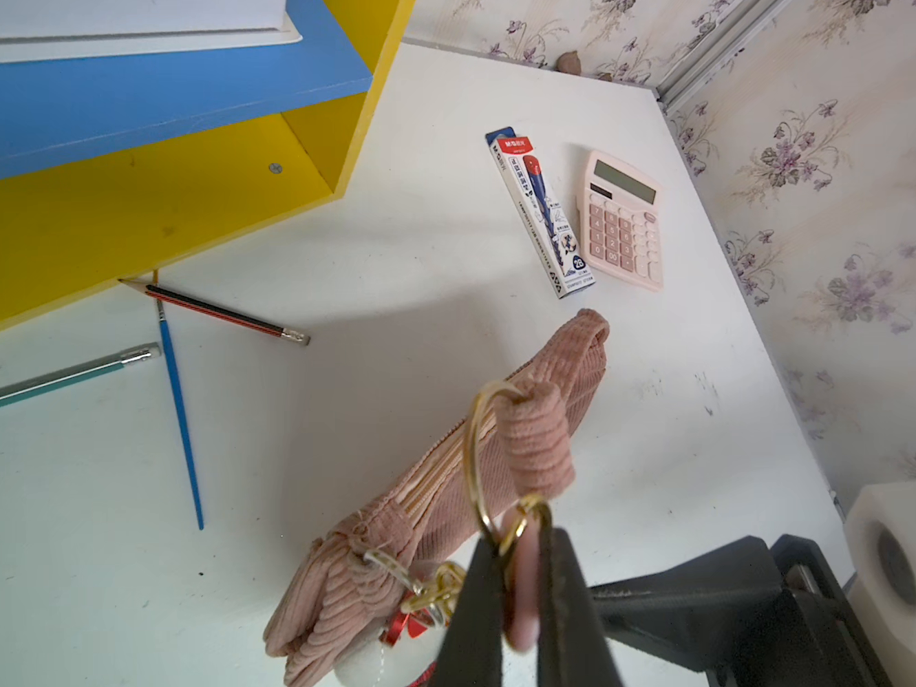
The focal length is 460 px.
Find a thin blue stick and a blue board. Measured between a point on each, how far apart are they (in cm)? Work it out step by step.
Thin blue stick: pixel (168, 351), depth ≈ 30.3 cm
Blue board: pixel (177, 96), depth ≈ 22.8 cm
Offset across the image ≈ 14.2 cm
Depth offset = 30.3 - 22.8 = 7.5 cm
Straight-line distance = √(offset across the image² + depth offset²) = √(14.2² + 7.5²) = 16.1 cm
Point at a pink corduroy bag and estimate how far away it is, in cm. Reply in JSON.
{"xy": [338, 575], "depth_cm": 23.6}
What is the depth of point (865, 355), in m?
0.65
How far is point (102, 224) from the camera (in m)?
0.30
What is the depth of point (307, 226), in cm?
38.4
